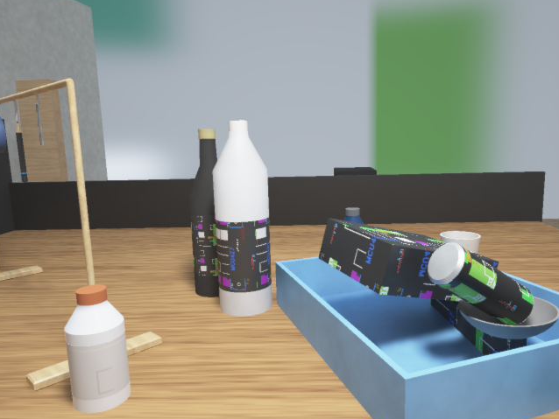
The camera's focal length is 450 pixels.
> What's the distance to the box @ (385, 259) from the camera position? Use inches.
The box @ (385, 259) sits about 21.1 inches away.
> Is the pencil @ (21, 154) more distant from the camera than 10 inches? (yes/no)
Yes
> In terms of distance to the camera, which is greater: point (371, 296) or point (74, 318)?
Point (371, 296) sits farther back.
> Under 40 inches from the camera, the bottle @ (96, 352)? (yes/no)
Yes
> Report the depth value at point (243, 228). Use inches.
Around 27.6 inches.
